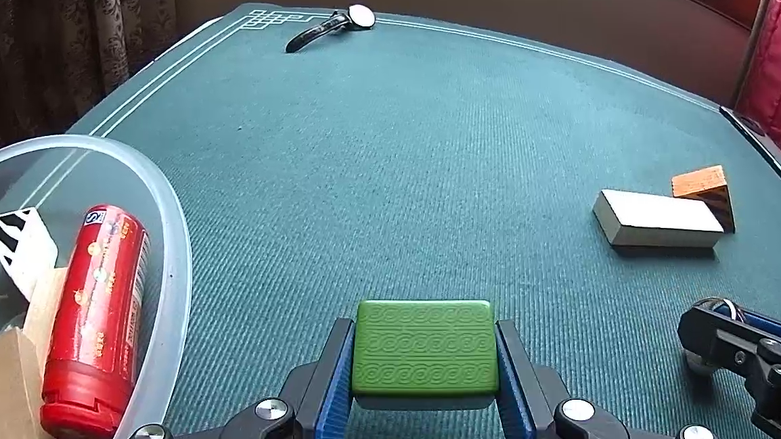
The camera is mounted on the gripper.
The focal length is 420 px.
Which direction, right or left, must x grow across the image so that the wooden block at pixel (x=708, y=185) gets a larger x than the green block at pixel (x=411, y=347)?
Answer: right
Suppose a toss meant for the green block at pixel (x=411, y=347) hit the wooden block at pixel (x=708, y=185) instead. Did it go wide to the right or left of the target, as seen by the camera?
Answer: right
